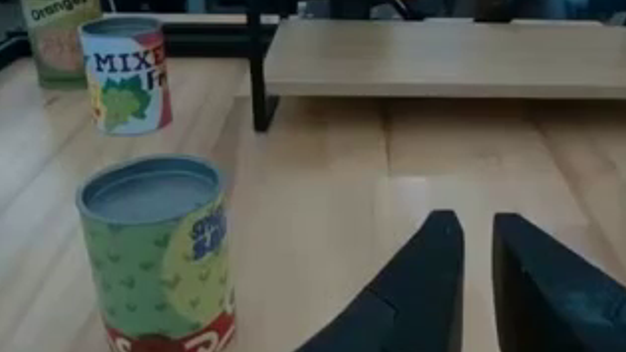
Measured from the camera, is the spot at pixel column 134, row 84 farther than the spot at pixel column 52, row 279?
yep

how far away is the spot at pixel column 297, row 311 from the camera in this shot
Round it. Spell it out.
thirty-seven centimetres

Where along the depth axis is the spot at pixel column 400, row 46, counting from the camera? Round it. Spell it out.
sixty-four centimetres

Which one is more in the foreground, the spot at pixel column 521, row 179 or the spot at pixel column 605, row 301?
the spot at pixel column 605, row 301

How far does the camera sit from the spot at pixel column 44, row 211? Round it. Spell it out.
forty-seven centimetres

